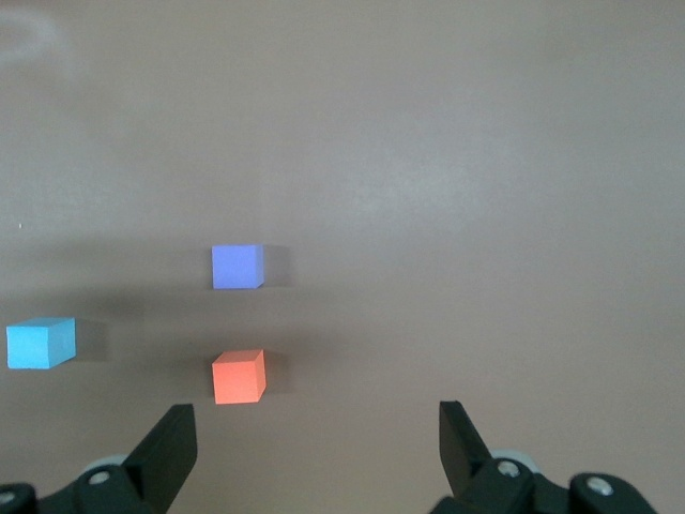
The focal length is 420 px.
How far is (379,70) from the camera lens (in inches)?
24.19

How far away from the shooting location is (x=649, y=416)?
0.65 m

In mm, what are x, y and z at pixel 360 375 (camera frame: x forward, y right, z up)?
(652, 23, -183)

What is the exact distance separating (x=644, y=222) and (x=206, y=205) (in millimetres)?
673

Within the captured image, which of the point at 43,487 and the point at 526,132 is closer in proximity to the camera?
the point at 526,132

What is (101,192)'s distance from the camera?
0.63 metres

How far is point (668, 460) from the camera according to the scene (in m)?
0.66

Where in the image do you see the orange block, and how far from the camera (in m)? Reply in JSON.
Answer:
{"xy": [238, 376], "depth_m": 0.589}

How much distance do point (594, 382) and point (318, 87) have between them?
62.9 centimetres

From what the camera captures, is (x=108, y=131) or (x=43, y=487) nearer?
(x=108, y=131)

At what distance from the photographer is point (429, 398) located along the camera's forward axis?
65.4 cm

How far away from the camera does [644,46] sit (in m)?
0.61

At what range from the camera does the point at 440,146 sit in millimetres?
623

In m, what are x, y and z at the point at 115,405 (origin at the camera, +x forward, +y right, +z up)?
(0.657, -0.368, -0.234)

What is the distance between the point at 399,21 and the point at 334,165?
0.23m

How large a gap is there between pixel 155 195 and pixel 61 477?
48.3 centimetres

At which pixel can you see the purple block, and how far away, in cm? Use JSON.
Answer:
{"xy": [238, 267], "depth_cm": 57.4}

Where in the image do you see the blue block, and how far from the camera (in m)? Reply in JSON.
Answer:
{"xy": [42, 342], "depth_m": 0.584}

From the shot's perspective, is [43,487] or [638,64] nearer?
[638,64]

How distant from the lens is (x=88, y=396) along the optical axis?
2.152ft
